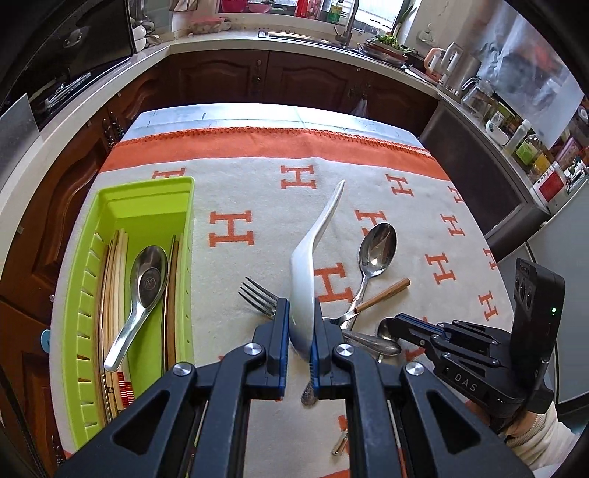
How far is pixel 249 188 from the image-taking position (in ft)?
0.863

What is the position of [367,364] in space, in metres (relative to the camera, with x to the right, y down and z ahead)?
(0.026, 0.040, 0.069)

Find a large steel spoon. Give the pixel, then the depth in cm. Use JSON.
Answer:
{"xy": [377, 249], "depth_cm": 23.1}

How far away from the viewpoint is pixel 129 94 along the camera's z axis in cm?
34.0

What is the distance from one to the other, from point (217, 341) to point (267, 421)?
8.0 cm

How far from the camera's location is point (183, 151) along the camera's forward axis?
27.9 cm

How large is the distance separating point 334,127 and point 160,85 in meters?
0.604

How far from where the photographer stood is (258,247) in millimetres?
225

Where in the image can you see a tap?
(347, 26)

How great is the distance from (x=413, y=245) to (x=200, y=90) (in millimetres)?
825

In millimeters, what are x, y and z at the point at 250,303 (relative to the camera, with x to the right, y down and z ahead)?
(-38, 47, 193)

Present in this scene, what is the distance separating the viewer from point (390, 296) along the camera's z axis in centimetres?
22.1

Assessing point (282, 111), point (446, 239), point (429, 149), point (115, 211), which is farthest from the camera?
point (429, 149)

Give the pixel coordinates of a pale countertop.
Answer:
(51,127)

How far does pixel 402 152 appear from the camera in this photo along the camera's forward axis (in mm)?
400

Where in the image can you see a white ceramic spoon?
[316,242]

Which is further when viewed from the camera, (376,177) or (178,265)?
(376,177)

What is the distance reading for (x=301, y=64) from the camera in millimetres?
592

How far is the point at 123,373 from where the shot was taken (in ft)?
0.424

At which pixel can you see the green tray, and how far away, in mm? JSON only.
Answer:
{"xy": [184, 264], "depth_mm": 153}

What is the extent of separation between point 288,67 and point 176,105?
1.415 feet

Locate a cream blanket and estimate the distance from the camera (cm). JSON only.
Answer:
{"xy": [257, 206], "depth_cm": 25.1}

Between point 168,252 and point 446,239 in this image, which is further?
point 446,239
